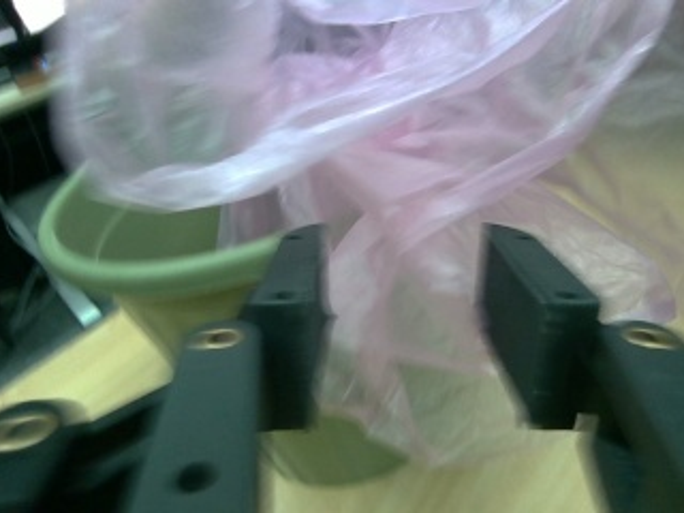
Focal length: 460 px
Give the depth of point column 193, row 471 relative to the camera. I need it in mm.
51 mm.
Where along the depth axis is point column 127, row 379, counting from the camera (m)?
0.414 m.
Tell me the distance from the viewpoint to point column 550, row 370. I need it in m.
0.073 m.
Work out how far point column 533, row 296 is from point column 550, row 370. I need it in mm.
12 mm.
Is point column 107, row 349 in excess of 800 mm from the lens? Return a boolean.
False
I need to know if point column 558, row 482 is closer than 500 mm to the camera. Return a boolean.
True
